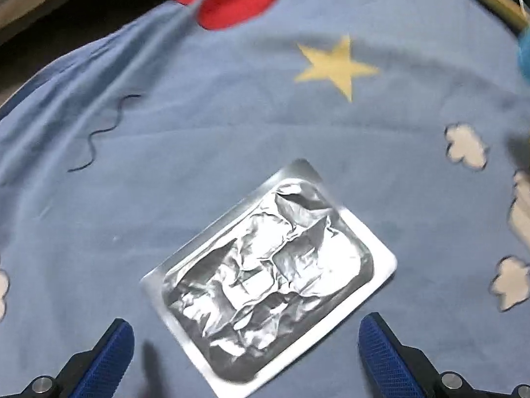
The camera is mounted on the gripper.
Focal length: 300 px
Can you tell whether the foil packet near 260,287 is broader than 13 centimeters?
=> No.
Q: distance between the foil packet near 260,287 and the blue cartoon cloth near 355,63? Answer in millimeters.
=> 143
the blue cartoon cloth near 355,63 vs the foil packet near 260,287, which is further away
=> blue cartoon cloth
